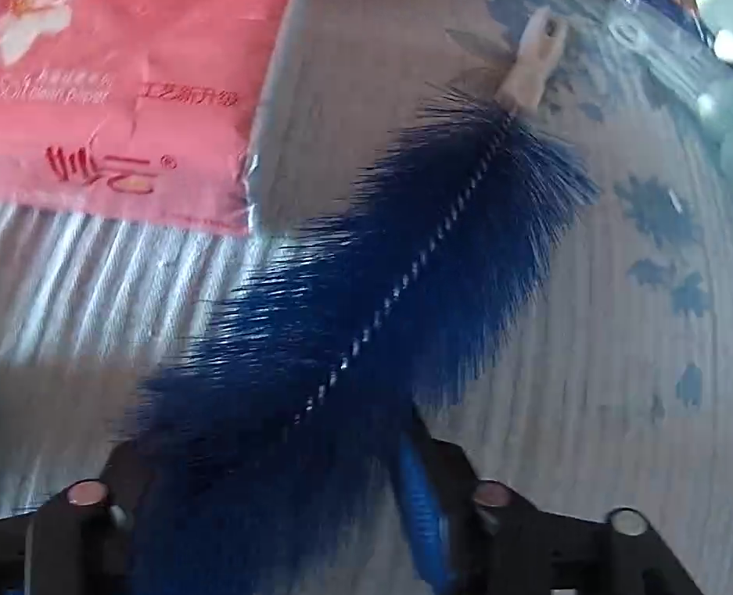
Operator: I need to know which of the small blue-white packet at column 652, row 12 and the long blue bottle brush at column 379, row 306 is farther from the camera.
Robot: small blue-white packet
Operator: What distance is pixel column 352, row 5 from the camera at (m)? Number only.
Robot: 0.191
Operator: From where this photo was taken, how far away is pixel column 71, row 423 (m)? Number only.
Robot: 0.119
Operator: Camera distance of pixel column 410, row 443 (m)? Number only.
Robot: 0.100
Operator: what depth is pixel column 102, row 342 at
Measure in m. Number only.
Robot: 0.128
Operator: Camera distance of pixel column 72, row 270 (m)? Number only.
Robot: 0.133
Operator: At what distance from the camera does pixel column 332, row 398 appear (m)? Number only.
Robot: 0.121
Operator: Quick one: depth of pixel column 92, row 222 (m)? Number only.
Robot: 0.139
